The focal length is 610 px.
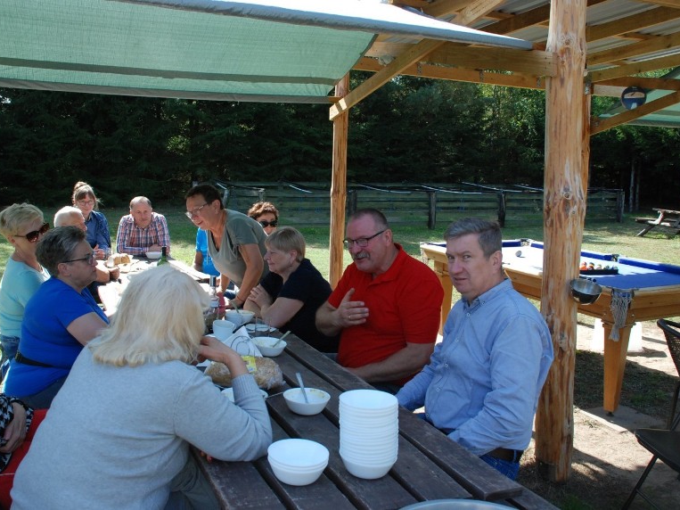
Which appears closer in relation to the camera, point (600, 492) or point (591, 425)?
point (600, 492)

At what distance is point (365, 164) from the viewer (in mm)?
22941

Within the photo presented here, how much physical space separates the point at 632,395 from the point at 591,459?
4.23 feet

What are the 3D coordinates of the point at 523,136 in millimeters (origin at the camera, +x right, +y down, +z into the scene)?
(7249, -4663, 24214)

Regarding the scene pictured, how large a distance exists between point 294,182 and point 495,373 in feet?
60.9

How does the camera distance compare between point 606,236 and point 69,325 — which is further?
point 606,236

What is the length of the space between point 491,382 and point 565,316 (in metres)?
1.28

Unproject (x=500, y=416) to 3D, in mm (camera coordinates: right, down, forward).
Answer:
(575, 580, 2197)

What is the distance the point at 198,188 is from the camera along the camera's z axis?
469 centimetres

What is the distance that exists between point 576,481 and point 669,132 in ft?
62.8

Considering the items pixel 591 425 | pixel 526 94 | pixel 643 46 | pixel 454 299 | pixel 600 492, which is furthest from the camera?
pixel 526 94

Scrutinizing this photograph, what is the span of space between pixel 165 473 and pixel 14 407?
41.9 inches

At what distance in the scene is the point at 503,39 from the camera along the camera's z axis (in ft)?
10.5

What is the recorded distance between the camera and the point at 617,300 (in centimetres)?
423

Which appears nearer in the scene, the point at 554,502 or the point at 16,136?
the point at 554,502

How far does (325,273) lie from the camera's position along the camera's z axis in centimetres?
970

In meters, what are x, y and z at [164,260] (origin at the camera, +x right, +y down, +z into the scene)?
(-1.62, 0.05, 5.66)

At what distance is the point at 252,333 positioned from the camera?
339 cm

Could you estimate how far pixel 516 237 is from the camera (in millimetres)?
14406

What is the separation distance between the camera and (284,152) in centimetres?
2113

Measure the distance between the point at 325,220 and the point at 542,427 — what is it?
41.0ft

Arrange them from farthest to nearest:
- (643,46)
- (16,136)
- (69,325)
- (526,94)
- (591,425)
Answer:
(526,94) → (16,136) → (643,46) → (591,425) → (69,325)

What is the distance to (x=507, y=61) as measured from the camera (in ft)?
11.4
